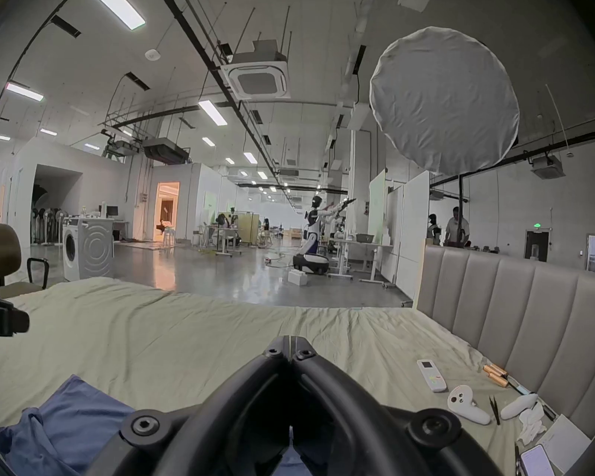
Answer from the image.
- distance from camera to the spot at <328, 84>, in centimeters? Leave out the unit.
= 476.7
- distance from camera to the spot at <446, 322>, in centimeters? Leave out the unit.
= 70.2
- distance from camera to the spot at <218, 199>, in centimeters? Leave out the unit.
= 739.2
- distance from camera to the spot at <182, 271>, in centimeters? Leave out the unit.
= 336.3
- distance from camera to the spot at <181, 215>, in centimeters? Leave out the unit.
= 656.8
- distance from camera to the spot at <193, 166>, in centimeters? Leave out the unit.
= 660.1
